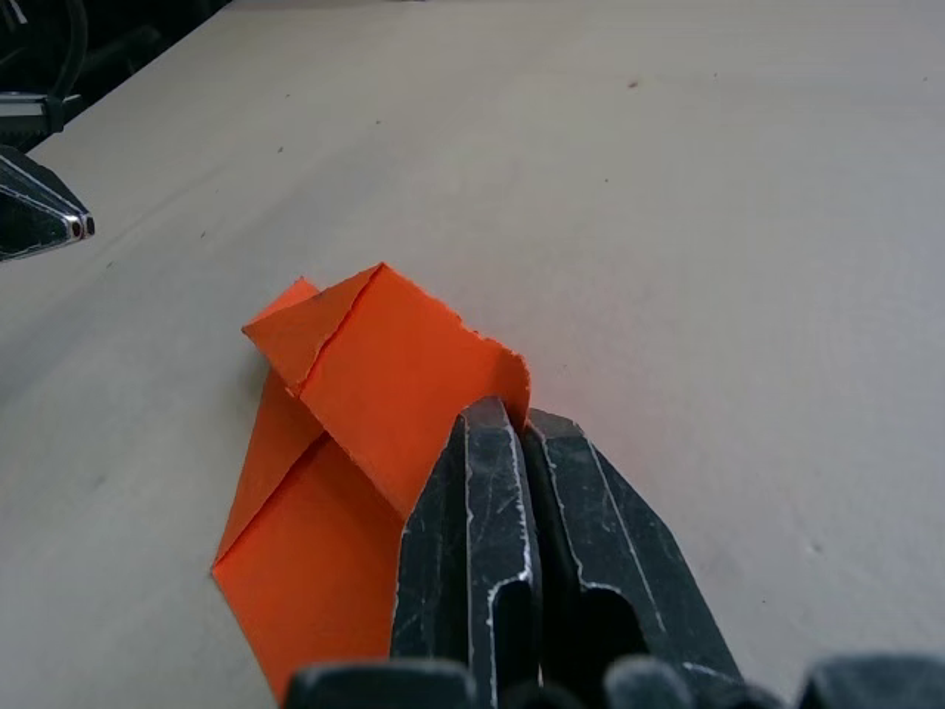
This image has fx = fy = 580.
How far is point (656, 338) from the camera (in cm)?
14.3
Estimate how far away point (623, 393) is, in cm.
13.7
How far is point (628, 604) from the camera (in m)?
0.058
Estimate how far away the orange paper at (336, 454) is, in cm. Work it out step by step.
Actual size ~ 9.2 cm
Opposite edges: (238, 619), (430, 297)
Size in the image = sqrt((430 - 238)**2 + (619 - 297)**2) = 375 px
Distance from the camera = focal length * actual size / size in the image = 580 * 9.2 / 375 = 14.2 cm
